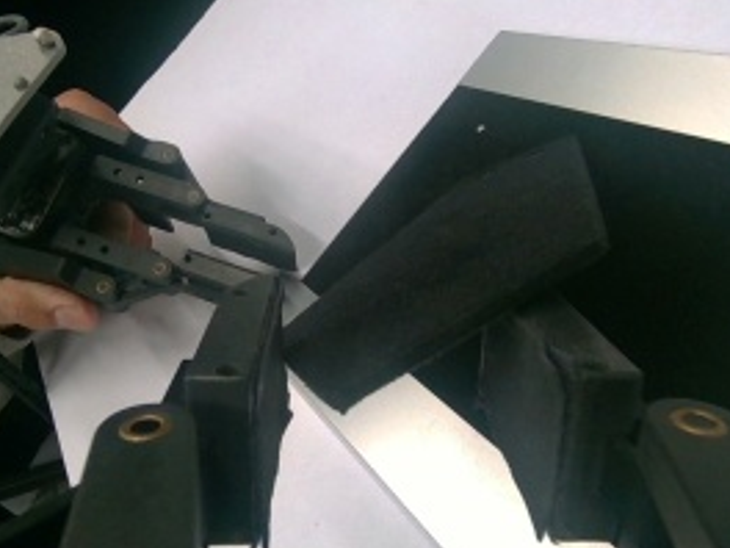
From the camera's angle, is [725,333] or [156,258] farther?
[156,258]

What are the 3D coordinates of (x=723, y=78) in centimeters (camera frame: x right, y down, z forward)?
(10.4, -5.6, 17.9)

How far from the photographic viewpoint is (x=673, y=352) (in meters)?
0.148

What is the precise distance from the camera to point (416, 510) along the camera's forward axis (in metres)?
0.165

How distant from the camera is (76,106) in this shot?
0.249 meters

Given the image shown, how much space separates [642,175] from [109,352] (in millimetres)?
251

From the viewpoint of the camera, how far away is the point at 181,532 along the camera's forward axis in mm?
52

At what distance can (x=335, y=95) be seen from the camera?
0.297 meters

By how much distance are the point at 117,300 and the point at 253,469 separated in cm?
18.3

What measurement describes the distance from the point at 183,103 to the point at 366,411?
29.0 centimetres

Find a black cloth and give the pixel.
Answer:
(446, 272)

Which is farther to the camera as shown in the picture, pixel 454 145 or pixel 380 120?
pixel 380 120

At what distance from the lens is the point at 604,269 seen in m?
0.169

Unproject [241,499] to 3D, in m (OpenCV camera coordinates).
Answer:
(-0.015, 0.027, 0.071)

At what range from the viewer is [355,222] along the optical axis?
238mm

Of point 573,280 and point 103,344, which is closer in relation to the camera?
point 573,280

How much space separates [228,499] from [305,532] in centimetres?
12.2

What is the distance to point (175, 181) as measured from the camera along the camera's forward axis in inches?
9.49
